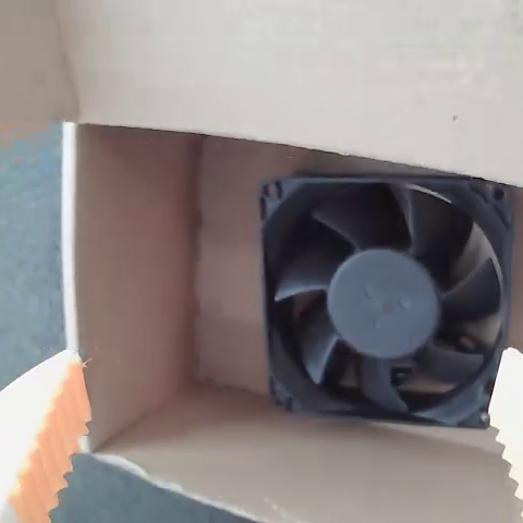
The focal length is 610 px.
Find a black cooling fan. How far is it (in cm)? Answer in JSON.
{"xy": [385, 298], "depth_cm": 21.7}
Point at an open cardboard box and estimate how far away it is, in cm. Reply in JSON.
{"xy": [134, 316], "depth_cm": 23.0}
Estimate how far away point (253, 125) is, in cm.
15.3
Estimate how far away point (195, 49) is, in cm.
14.8
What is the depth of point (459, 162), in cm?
13.8
